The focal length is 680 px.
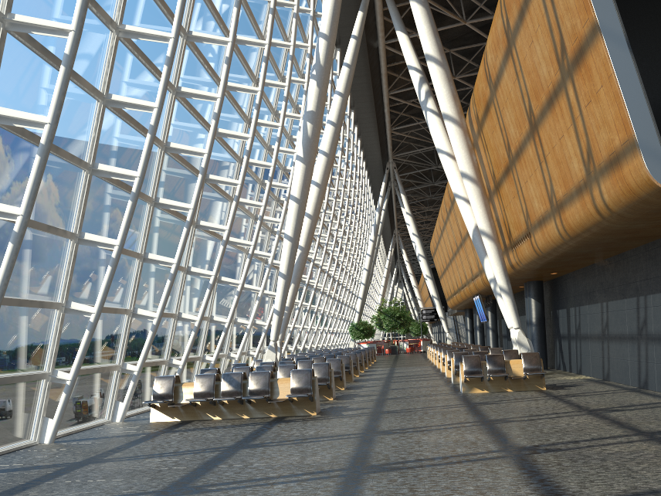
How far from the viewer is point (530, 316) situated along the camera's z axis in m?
23.1

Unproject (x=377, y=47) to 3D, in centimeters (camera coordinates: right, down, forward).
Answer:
(220, -916, 3267)

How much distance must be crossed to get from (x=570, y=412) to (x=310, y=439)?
4.54 meters

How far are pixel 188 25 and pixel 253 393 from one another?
7.35m

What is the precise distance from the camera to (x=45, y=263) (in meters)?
10.2

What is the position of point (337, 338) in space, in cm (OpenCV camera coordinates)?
(49, 673, 5058)

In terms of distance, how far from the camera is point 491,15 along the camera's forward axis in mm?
34952

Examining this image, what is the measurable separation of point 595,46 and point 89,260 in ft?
27.7

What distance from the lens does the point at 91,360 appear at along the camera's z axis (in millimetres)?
12209

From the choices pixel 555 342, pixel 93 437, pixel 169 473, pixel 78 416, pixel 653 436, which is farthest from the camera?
pixel 555 342

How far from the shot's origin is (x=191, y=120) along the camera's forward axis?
15.2 metres

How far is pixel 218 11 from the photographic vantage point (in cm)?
1561

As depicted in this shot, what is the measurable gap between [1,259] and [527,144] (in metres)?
10.2

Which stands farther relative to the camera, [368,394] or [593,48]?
[368,394]

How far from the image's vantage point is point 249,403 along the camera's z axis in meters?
12.7

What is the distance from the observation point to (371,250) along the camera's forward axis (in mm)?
52314

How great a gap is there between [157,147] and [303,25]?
478 inches

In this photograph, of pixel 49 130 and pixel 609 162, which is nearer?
pixel 49 130

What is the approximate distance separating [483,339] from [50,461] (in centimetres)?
3458

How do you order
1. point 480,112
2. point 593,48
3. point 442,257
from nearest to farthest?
point 593,48 → point 480,112 → point 442,257

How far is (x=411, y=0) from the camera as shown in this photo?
63.9 ft

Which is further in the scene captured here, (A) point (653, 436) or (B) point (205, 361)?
(B) point (205, 361)

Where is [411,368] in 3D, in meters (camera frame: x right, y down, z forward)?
(3.41, 5.04, 28.07)
